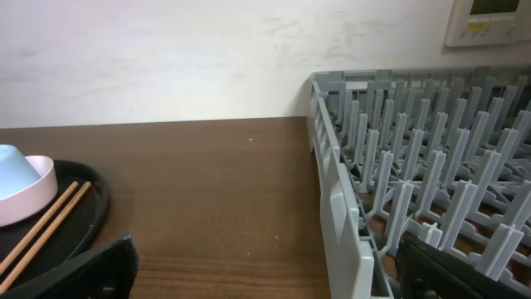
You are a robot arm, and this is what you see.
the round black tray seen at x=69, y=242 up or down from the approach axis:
Down
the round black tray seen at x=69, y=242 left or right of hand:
Left
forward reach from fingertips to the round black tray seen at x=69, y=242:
172 millimeters
